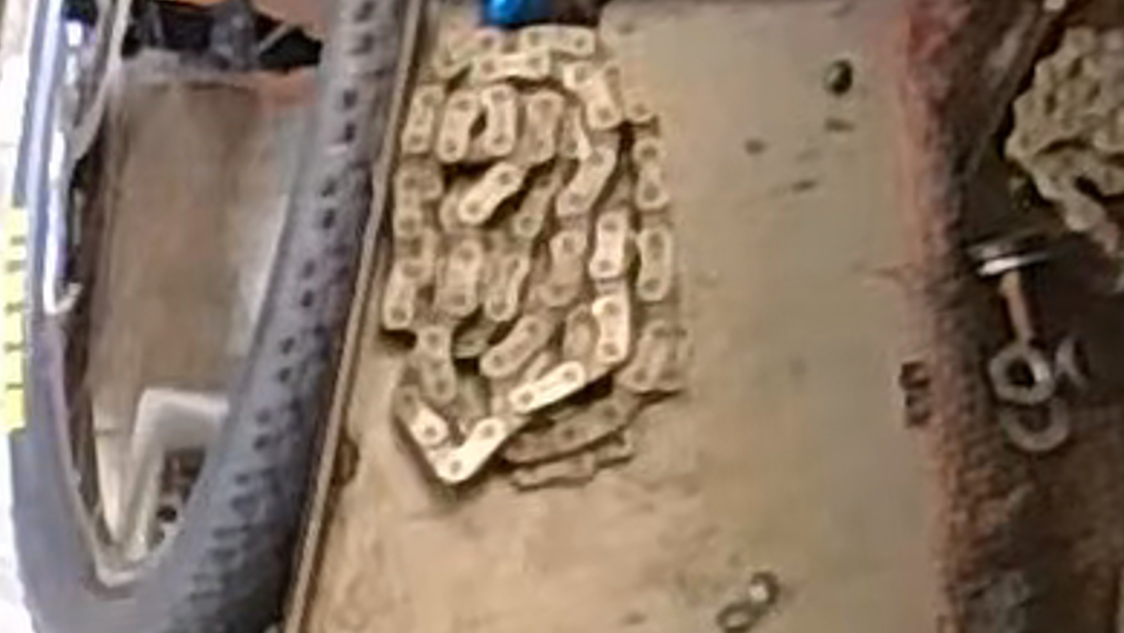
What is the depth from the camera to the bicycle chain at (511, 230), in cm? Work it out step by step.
Edge pixels: (508, 28), (534, 485)
Real size parallel to the image plane ≈ 12.1 cm
Size in the image = √((534 − 508)² + (485 − 28)²) = 458 px
Focal length ≈ 2110 px
Distance = focal length × real size ÷ size in the image = 2110 × 12.1 ÷ 458 = 55.7 cm
